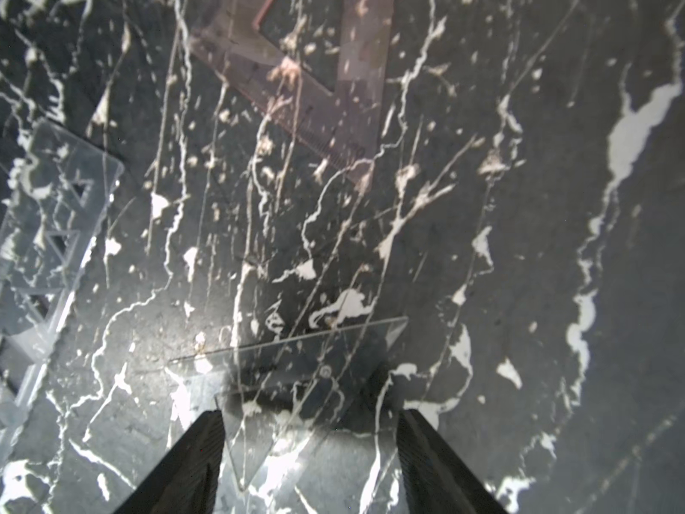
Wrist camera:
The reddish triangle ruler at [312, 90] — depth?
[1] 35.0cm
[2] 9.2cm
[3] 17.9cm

[2] 9.2cm

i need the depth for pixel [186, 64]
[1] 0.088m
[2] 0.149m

[1] 0.088m

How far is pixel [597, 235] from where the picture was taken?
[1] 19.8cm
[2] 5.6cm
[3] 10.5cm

[3] 10.5cm

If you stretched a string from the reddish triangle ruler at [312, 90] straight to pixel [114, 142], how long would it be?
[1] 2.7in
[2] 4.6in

[1] 2.7in

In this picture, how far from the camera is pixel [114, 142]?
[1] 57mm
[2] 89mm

[2] 89mm

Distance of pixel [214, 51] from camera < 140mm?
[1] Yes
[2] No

[1] Yes

